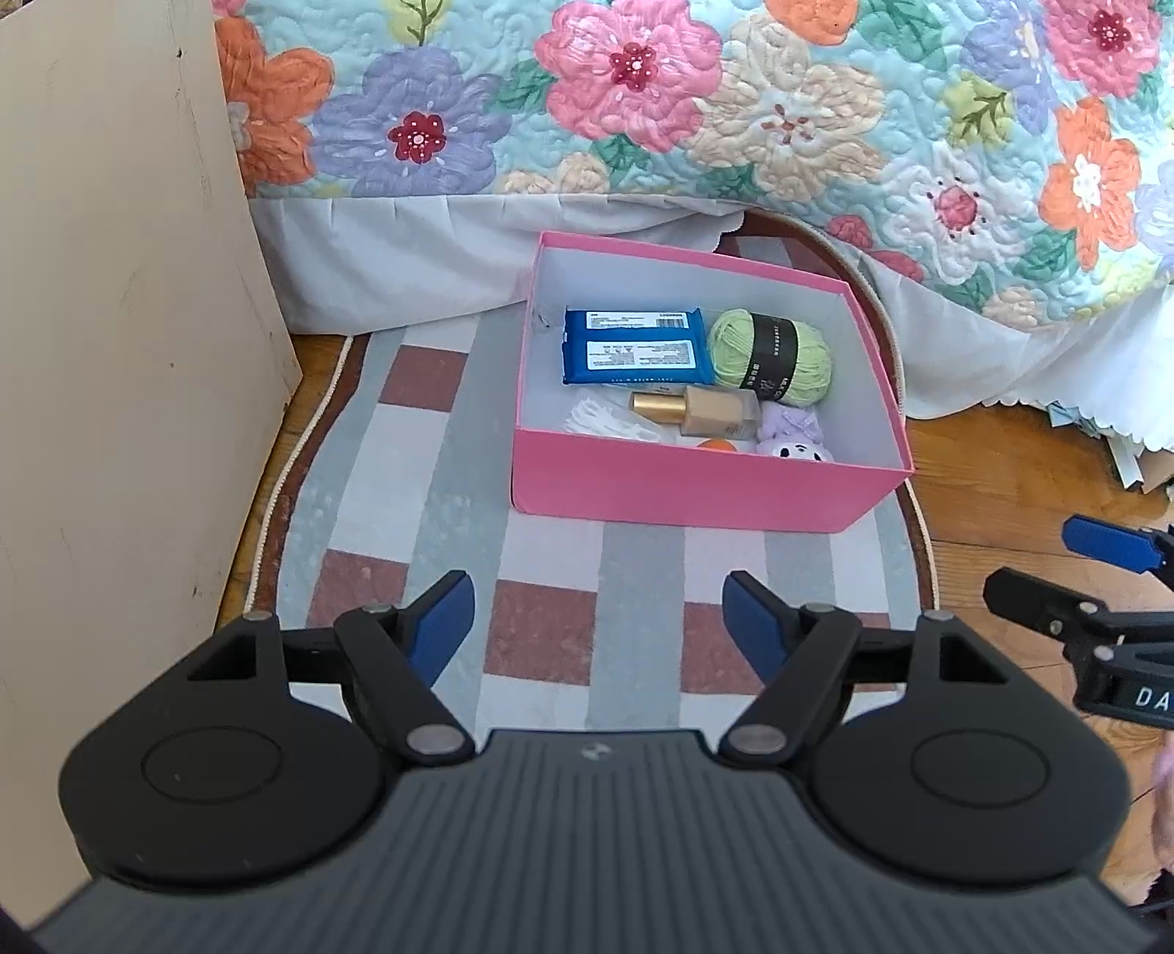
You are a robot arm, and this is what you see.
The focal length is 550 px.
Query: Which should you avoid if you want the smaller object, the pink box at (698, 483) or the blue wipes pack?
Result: the pink box
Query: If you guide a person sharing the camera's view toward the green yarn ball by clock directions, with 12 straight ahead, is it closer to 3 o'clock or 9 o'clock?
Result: 3 o'clock
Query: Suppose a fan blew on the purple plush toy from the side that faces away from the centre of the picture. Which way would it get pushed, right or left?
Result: left
